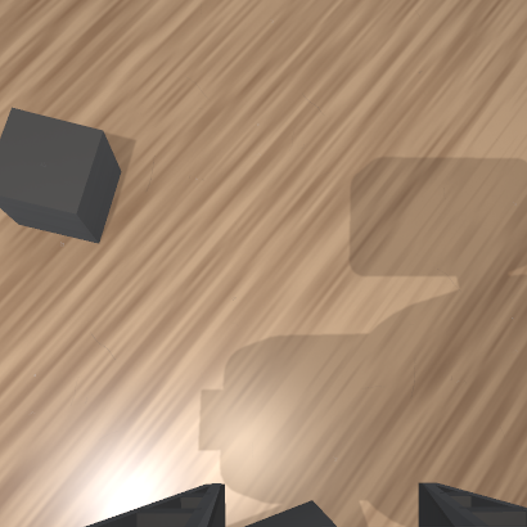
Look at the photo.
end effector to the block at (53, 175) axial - 8.2 cm
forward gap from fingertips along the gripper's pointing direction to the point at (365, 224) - 13.5 cm
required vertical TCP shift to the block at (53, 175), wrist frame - Up 10.8 cm
